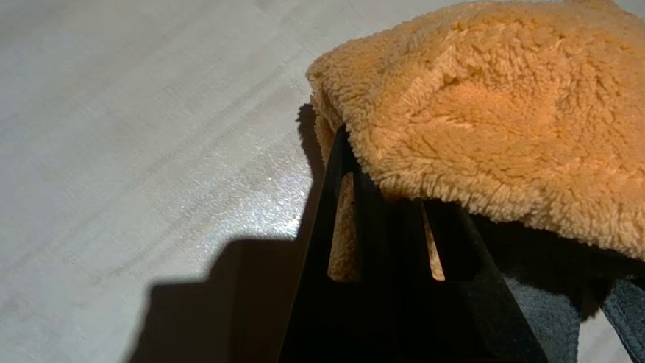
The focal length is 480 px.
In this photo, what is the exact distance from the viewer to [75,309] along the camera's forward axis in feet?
0.531

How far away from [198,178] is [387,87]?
0.301 feet

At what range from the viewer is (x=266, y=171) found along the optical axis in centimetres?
17.5

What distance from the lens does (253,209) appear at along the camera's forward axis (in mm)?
172

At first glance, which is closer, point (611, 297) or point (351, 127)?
point (351, 127)

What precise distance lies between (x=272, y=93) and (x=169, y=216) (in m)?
0.058

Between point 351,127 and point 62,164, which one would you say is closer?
point 351,127

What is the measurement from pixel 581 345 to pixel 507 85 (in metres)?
0.117

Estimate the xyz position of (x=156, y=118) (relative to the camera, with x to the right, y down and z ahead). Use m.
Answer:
(-0.061, -0.023, 0.176)

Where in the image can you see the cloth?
(550, 117)

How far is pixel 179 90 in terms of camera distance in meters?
0.179

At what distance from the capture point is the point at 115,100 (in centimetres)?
17.6

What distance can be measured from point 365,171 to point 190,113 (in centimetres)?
9.9

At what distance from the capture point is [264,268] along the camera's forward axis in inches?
6.63

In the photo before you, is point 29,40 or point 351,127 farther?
point 29,40

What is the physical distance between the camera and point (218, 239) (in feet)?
0.555

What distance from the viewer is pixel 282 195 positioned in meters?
0.173

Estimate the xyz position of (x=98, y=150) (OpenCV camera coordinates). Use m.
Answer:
(-0.080, -0.011, 0.173)
